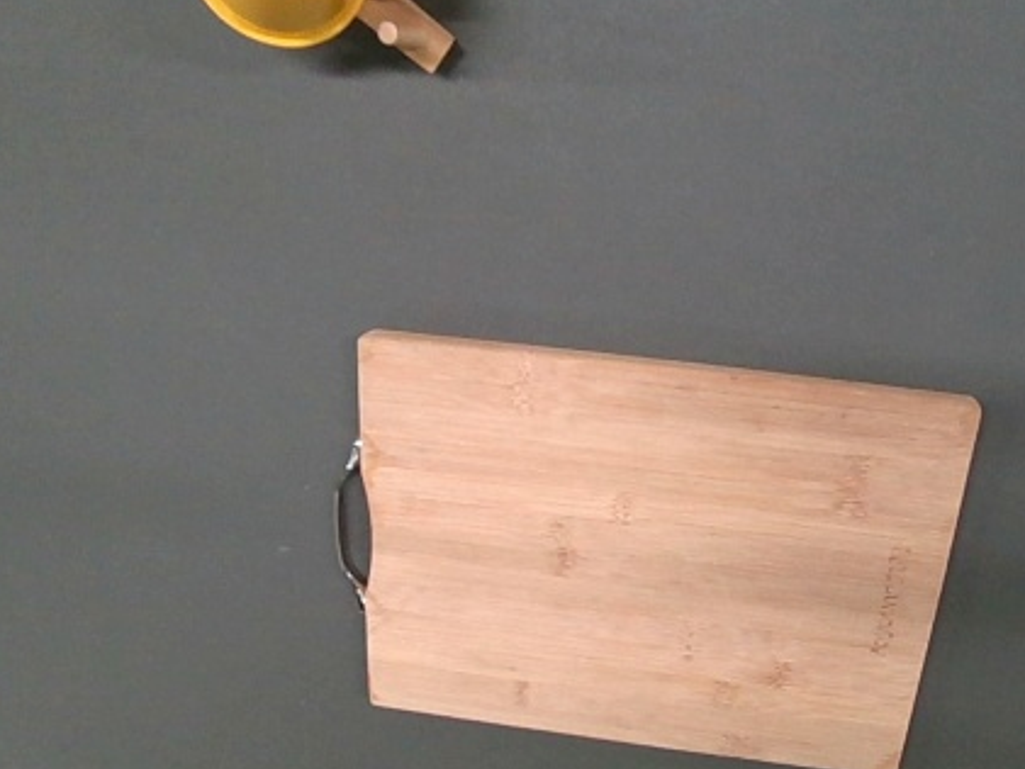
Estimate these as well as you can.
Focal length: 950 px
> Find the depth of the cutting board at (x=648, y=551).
0.532 metres
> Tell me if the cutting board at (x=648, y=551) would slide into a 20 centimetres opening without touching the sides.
No
